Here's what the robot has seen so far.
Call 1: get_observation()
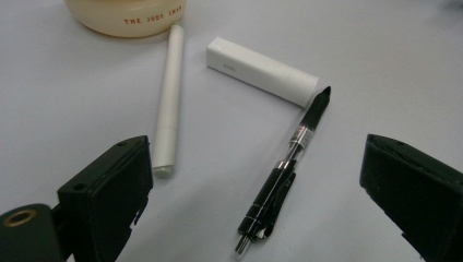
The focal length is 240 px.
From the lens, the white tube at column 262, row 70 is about 0.179 m away.
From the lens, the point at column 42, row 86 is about 0.167 m away.
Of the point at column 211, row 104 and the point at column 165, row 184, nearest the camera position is the point at column 165, row 184.
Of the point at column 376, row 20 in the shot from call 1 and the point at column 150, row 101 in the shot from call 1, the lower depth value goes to the point at column 150, row 101 in the shot from call 1.
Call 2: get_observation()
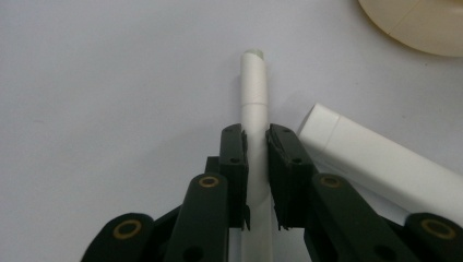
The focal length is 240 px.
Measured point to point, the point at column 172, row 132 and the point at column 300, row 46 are 0.085 m apart.
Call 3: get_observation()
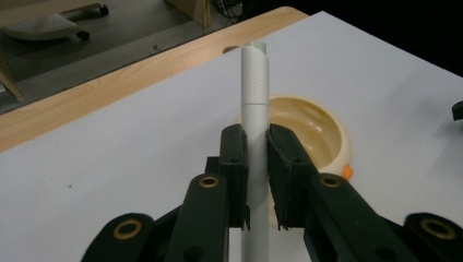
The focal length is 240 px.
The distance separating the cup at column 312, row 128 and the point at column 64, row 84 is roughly 1.465 m.
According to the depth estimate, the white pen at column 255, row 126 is 0.098 m from the camera.
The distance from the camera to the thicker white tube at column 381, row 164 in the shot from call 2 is 0.095 m.
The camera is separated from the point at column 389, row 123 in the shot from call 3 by 0.337 m.
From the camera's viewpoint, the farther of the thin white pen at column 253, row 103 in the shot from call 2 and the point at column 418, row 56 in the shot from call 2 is the point at column 418, row 56 in the shot from call 2.
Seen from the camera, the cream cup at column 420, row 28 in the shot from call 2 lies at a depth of 0.111 m.
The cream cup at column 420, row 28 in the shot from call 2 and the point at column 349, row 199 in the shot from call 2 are 0.102 m apart.
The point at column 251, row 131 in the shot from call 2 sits 0.096 m from the camera.
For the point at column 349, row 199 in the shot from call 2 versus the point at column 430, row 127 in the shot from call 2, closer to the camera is the point at column 349, row 199 in the shot from call 2.
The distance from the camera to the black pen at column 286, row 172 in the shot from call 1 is 0.145 m.
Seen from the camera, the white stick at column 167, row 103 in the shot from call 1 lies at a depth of 0.166 m.
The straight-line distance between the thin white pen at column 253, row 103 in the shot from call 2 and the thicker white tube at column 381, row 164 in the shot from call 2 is 0.057 m.
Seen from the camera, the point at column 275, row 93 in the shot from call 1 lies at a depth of 0.184 m.
